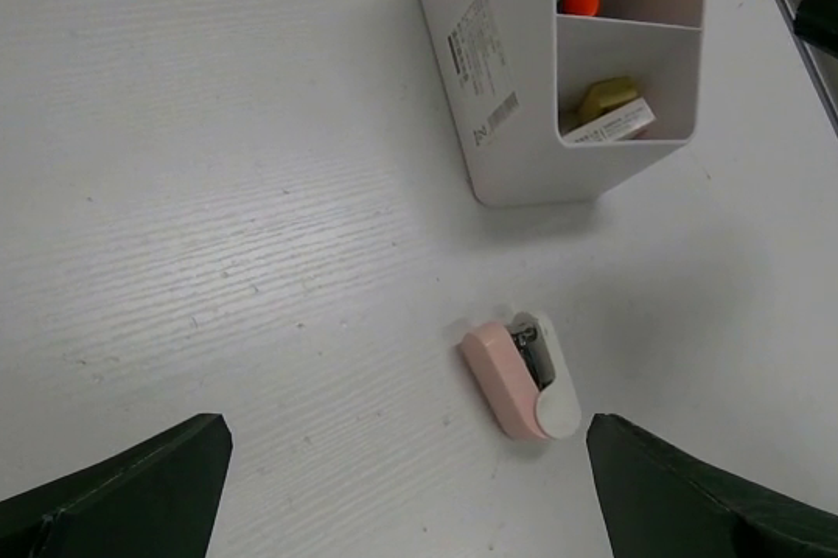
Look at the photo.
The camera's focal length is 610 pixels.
**Question:** Are your fingers closer to the pink stapler at (516, 366) or the white box at (516, 59)?
**Answer:** The pink stapler.

